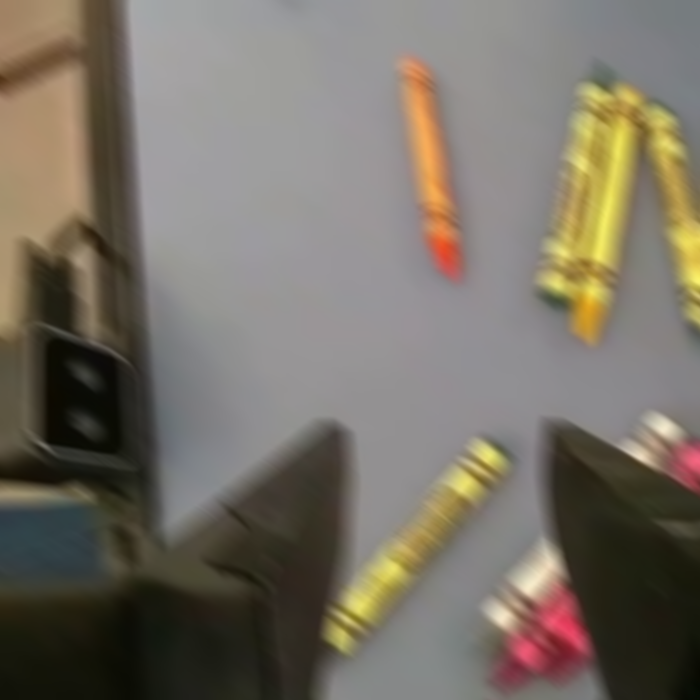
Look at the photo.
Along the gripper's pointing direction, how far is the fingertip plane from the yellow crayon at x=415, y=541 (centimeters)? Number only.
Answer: 6.3
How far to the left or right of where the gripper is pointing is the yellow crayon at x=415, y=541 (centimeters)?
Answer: left 0.3
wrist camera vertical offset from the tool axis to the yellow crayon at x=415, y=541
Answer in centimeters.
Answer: down 6.7
